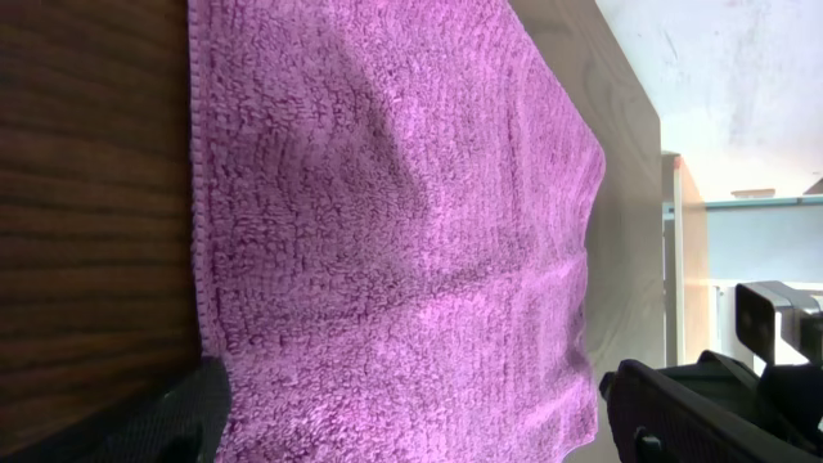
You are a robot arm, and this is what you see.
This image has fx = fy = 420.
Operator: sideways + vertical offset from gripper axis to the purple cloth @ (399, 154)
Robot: left: 5 mm, up: 30 mm
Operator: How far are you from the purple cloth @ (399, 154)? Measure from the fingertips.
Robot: roughly 87 mm
